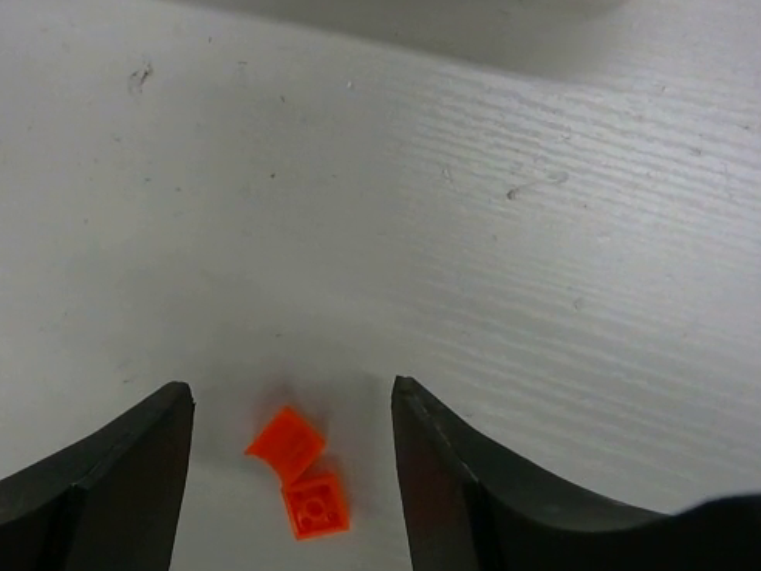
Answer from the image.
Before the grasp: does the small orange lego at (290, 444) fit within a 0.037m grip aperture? yes
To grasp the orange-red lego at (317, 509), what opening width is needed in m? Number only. 0.017
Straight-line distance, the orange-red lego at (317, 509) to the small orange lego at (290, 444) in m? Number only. 0.021
